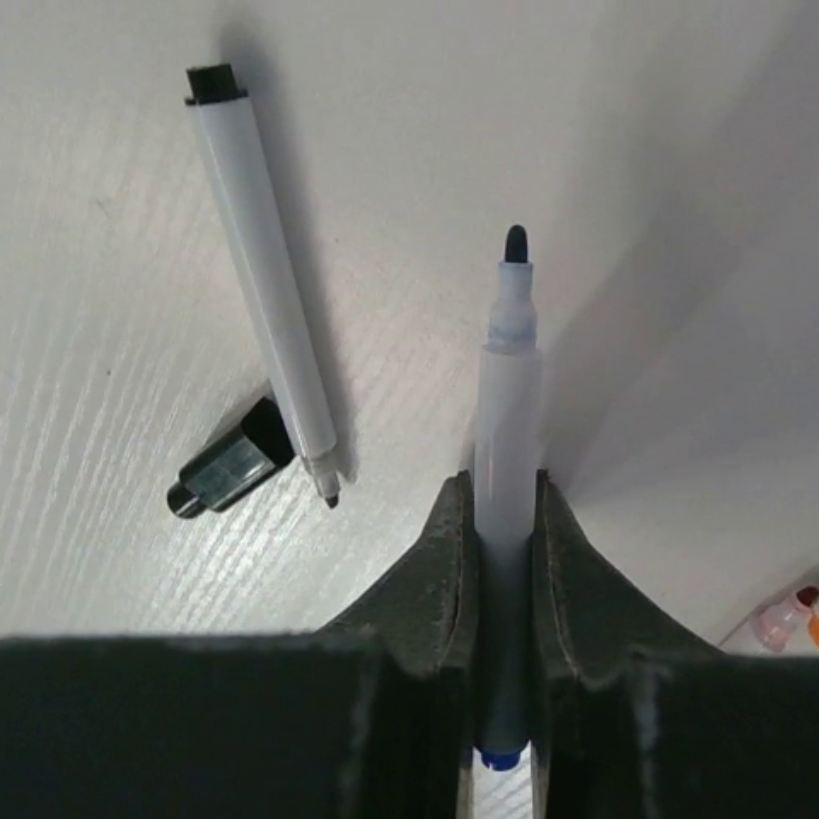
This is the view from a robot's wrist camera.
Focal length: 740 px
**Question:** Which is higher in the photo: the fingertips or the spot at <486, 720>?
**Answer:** In the photo, the fingertips appear higher than the spot at <486, 720>.

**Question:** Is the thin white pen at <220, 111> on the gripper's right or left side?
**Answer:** Looks like left.

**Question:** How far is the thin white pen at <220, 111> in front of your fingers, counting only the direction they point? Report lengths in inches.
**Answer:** The thin white pen at <220, 111> is 1.0 in ahead.

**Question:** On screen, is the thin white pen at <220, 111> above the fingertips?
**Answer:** Yes.

